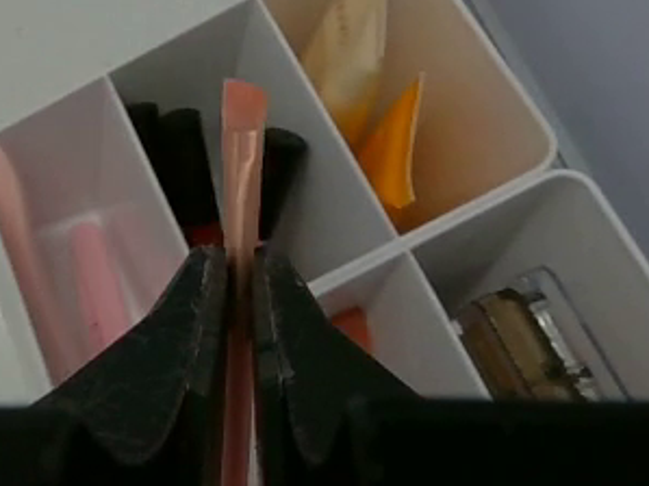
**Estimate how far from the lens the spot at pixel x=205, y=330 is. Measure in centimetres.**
Roughly 10.6 cm

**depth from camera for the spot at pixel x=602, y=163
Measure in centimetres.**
Roughly 45.6 cm

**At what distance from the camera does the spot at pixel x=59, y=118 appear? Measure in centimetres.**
Roughly 27.1 cm

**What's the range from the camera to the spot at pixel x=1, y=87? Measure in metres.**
Roughly 0.351 m

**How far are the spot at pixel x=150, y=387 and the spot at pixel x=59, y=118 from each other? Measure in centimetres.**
Roughly 20.4 cm

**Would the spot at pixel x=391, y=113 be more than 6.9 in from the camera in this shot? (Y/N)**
Y

